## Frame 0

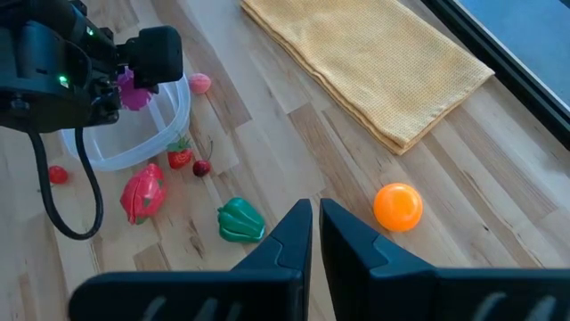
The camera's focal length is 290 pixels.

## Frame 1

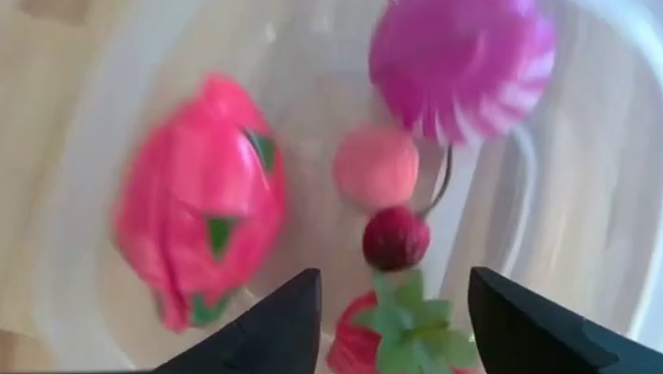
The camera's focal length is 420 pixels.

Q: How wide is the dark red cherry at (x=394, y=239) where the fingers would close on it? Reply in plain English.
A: Close to 0.9 in.
